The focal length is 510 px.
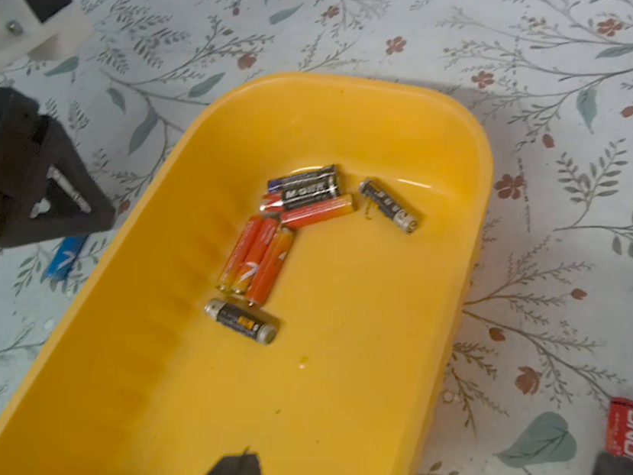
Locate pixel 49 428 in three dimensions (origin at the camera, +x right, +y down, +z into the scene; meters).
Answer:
(-0.108, 0.074, 0.252)

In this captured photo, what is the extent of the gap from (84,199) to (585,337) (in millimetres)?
284

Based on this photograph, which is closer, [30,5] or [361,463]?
[361,463]

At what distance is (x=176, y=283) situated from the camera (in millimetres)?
295

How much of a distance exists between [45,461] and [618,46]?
1.205 ft

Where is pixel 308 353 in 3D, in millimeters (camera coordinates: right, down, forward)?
(0, 55, 275)

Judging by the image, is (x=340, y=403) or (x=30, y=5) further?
(x=30, y=5)

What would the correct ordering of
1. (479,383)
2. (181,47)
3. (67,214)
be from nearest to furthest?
(479,383), (67,214), (181,47)

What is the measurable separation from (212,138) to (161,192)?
40mm

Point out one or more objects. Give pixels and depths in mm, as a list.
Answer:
- red battery (624, 427): 193 mm

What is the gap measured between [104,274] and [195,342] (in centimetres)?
6.3

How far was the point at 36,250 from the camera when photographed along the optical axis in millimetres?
386

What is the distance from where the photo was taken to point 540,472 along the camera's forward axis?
21.0 cm

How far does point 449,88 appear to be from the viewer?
1.070ft

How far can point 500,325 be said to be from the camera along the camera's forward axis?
0.24 meters

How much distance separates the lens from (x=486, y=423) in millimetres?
228

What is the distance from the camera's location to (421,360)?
251 millimetres

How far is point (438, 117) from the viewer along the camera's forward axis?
0.24 meters
